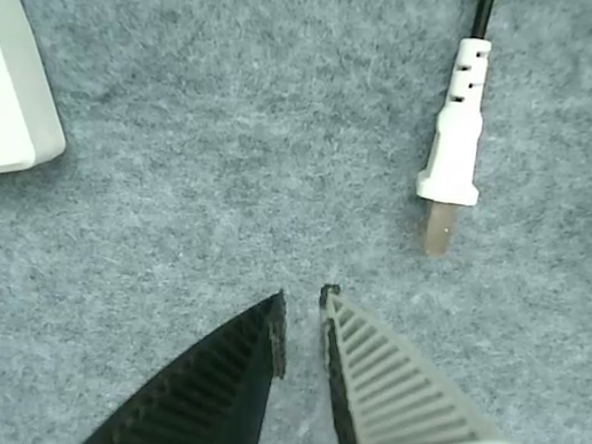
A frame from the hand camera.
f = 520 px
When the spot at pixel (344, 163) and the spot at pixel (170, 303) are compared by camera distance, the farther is the spot at pixel (170, 303).
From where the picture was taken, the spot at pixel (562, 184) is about 5.6 inches away.
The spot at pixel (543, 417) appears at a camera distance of 6.9 inches.
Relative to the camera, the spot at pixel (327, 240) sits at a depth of 6.0 inches.
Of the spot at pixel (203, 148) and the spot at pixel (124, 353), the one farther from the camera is the spot at pixel (124, 353).
